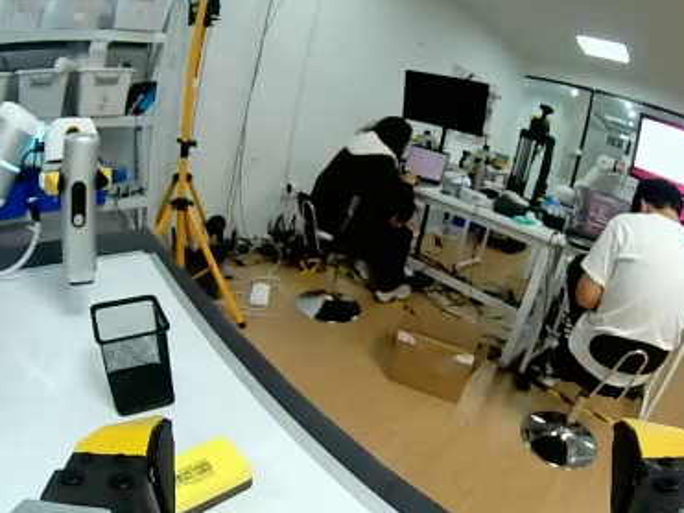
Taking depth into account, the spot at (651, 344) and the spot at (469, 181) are 142.3 centimetres apart.
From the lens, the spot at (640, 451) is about 6.1 centimetres away.
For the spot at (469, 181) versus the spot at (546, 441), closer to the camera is the spot at (546, 441).
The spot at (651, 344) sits 91.2 centimetres from the camera.
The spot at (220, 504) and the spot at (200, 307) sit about 34.4 centimetres from each other.
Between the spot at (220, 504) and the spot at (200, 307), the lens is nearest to the spot at (220, 504).
